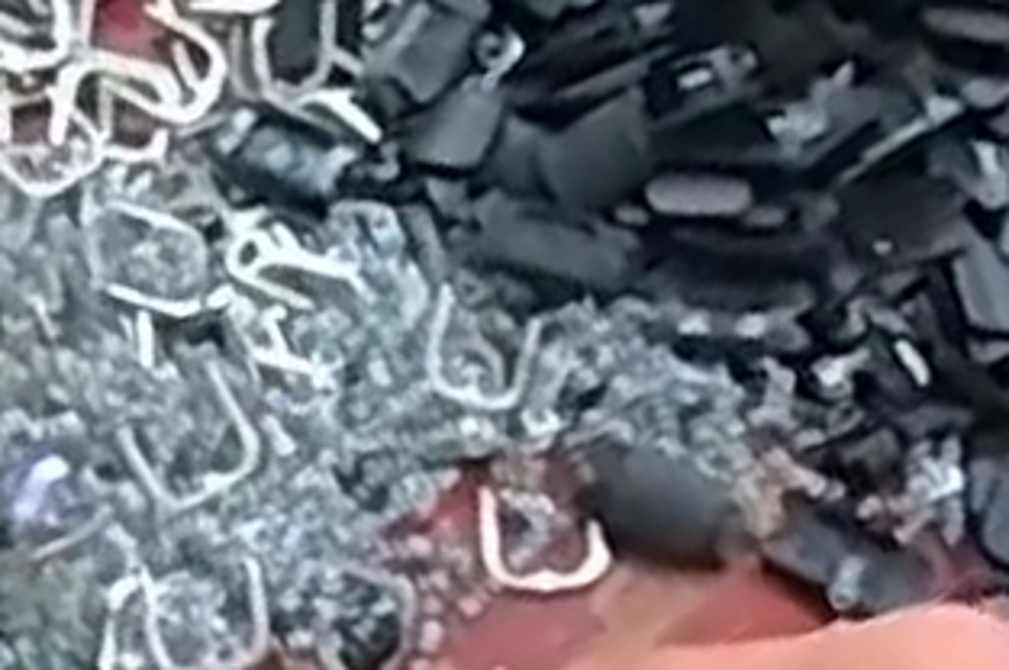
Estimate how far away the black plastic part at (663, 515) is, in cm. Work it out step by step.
Edge pixels: (580, 490), (748, 533)
Physical size ≈ 2.6 cm
Size in the image = √((748 - 580)² + (533 - 490)²) = 173 px
Focal length ≈ 2350 px
Depth = focal length · physical size / size in the image = 2350 · 2.6 / 173 = 35.3 cm
